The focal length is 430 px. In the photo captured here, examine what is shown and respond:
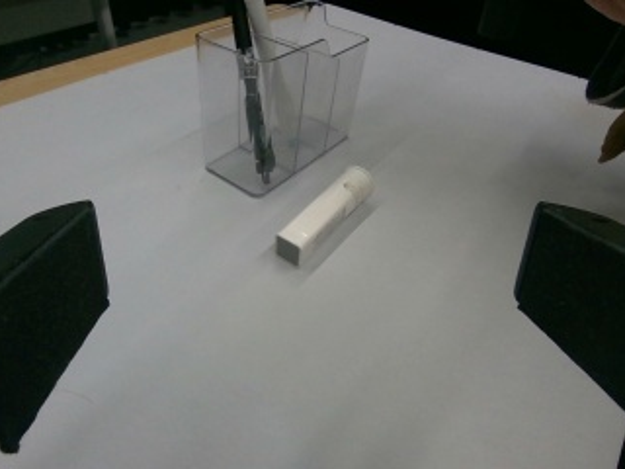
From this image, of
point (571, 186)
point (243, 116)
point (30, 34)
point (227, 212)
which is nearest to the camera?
point (243, 116)

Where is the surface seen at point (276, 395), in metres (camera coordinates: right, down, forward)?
(-0.018, 0.077, 0.202)

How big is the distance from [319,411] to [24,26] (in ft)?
5.982

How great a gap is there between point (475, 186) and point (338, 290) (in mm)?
165

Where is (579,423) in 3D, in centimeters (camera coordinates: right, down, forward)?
(12.8, 9.1, 21.4)

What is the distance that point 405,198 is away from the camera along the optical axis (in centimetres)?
32.9

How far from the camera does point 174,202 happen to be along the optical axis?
0.297 m

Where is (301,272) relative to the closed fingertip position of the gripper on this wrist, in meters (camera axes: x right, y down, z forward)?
(-0.008, 0.021, 0.150)

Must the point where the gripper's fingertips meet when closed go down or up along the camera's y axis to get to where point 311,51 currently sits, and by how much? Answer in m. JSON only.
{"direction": "up", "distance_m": 0.118}

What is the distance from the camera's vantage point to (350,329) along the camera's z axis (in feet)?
0.774

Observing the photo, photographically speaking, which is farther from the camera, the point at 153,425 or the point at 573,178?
the point at 573,178

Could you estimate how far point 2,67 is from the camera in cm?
172.5

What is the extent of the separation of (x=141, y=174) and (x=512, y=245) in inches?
10.77

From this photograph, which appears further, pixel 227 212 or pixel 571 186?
pixel 571 186

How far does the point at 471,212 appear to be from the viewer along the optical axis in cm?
32.5

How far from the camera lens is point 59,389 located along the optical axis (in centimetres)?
19.0

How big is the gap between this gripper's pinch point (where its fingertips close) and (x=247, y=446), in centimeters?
12.0

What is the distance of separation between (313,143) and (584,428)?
241 mm

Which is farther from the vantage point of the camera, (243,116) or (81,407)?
(243,116)

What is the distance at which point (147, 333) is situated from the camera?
0.218 meters

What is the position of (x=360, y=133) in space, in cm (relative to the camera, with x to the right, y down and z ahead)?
(4.3, -9.2, 39.3)

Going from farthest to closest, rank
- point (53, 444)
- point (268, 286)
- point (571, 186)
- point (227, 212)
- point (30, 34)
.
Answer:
1. point (30, 34)
2. point (571, 186)
3. point (227, 212)
4. point (268, 286)
5. point (53, 444)

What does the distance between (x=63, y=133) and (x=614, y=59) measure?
0.444 metres

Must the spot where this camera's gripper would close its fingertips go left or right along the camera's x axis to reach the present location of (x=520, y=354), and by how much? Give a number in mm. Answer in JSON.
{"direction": "right", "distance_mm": 111}

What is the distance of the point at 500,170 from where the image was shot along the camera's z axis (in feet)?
1.216

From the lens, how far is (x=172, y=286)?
243 mm

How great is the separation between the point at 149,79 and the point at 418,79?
0.301 m
